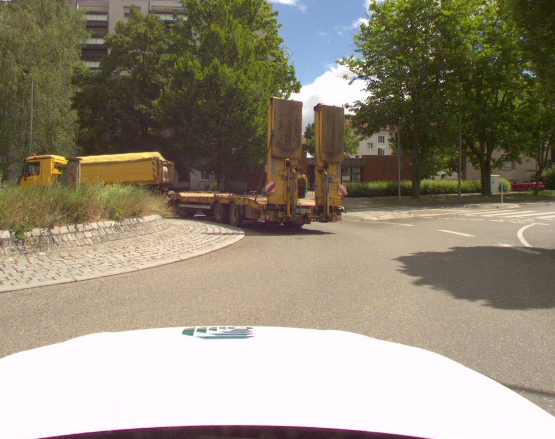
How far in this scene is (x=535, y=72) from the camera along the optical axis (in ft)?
37.2

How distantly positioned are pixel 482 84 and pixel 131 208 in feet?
101

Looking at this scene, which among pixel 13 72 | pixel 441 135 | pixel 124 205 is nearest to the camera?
pixel 124 205

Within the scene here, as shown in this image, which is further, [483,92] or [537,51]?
[483,92]

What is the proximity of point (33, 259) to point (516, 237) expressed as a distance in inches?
456

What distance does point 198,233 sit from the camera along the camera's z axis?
1041 cm

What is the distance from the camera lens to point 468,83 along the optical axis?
31.9 meters

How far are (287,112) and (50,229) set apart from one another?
21.3 feet

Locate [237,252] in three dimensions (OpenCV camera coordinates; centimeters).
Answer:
(-82, 59, 827)

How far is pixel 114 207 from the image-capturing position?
9.28 metres

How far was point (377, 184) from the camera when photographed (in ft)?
124

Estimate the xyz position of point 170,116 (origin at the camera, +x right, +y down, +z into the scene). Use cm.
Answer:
(-619, -576, 2354)

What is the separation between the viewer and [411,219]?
738 inches

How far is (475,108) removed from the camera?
3262 cm

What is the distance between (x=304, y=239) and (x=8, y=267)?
21.5 feet

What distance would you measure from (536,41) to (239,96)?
14957mm

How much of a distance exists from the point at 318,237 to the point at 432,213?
12.0m

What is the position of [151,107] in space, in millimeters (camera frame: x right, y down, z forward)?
(-7992, -6878, 25734)

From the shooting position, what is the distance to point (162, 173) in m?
19.5

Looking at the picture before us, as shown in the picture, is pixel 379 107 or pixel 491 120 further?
pixel 491 120

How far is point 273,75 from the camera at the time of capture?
29.7m

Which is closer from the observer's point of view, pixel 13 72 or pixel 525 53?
pixel 525 53

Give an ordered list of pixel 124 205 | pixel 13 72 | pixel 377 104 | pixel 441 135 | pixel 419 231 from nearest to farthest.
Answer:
pixel 124 205 < pixel 419 231 < pixel 13 72 < pixel 441 135 < pixel 377 104
